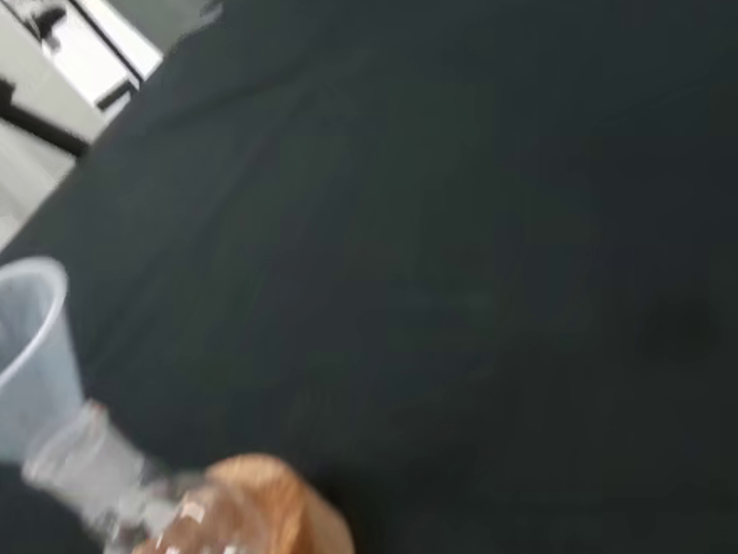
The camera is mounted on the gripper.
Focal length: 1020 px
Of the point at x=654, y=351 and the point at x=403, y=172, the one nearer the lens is the point at x=654, y=351.
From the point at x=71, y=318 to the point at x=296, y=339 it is 211 millimeters.
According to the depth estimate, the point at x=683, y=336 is 311 millimeters from the camera.
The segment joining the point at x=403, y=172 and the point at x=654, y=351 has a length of 205 millimeters.
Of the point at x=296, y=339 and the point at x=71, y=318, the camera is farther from the point at x=71, y=318.
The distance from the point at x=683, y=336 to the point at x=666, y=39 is 178 millimeters.
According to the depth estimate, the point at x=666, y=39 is 440 millimeters from the camera.
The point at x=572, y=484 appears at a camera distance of 293 millimeters.
